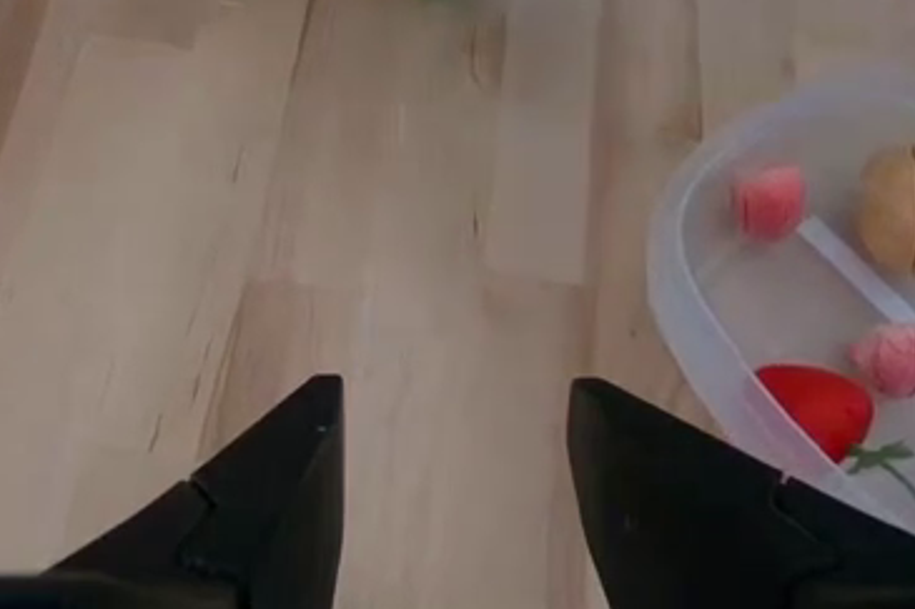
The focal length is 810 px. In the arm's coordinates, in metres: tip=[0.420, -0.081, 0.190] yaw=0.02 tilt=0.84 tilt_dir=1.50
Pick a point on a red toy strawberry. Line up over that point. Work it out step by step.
Red toy strawberry: at (826, 402)
Going straight down, the gripper lands at: (359, 598)
Gap right in the image ≈ 0.163 m
Gap up in the image ≈ 0.062 m
Image right, in the arm's axes = (cos(yaw), sin(yaw)) = (cos(0.02), sin(0.02)) = (1.000, 0.020)
Image up, in the arm's axes = (-sin(yaw), cos(yaw)) = (-0.020, 1.000)
Move = gap right × image right + gap up × image up = 0.163 × (1.000, 0.020) + 0.062 × (-0.020, 1.000) = (0.162, 0.065) m
Goal = tip + move = (0.420, -0.081) + (0.162, 0.065) = (0.582, -0.016) m
Distance to move = √(0.162² + 0.065²) = 0.175 m
Lined up before moving (within 0.02 m)? 0.175 ≥ 0.02, so no
